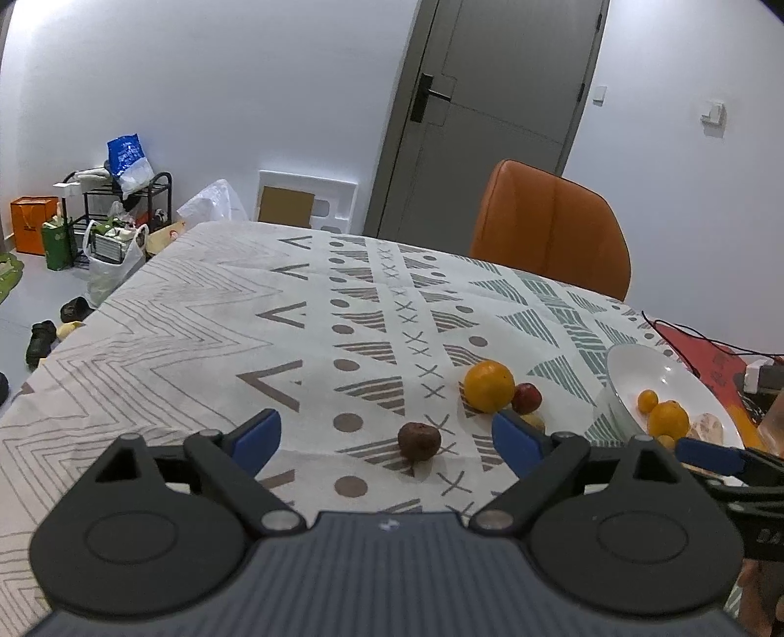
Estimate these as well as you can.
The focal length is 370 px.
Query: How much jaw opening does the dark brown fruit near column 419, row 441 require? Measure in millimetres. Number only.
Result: 27
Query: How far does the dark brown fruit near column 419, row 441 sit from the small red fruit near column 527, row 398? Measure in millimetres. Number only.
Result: 106
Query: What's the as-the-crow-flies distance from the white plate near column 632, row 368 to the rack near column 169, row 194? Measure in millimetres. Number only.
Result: 1914
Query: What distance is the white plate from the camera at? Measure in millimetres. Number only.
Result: 333
